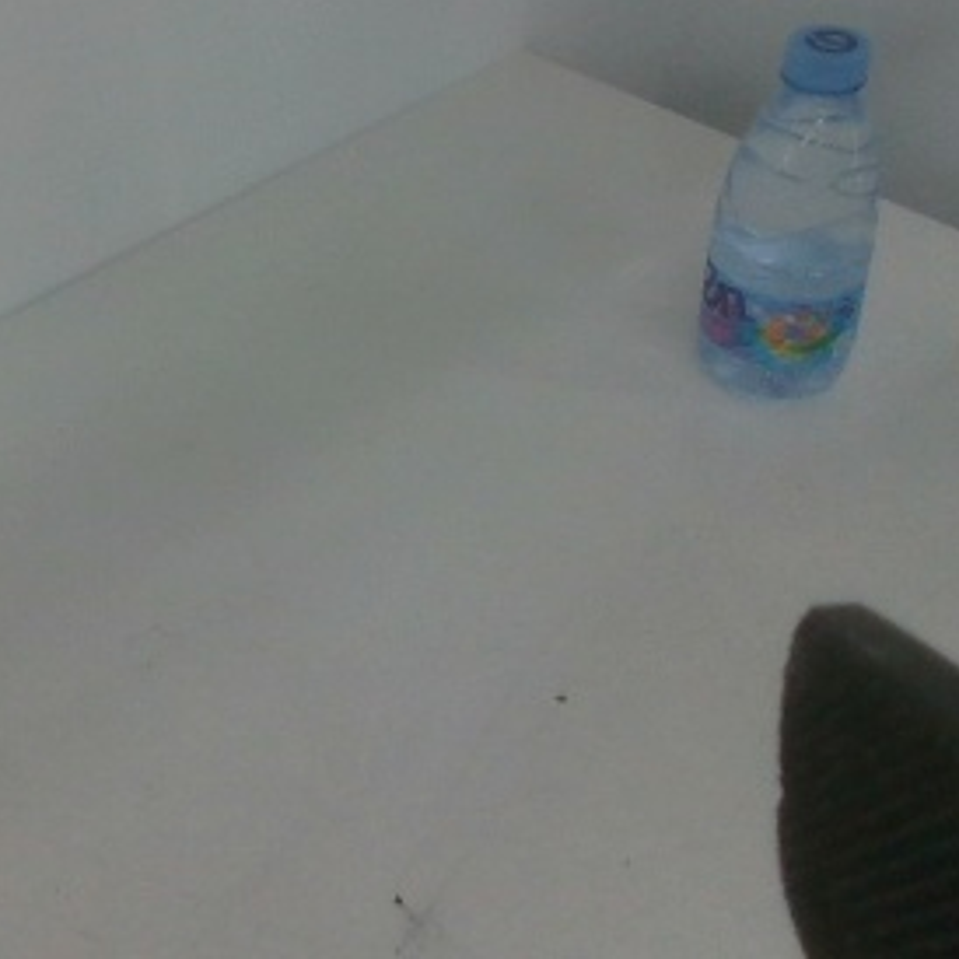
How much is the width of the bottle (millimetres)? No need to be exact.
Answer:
64
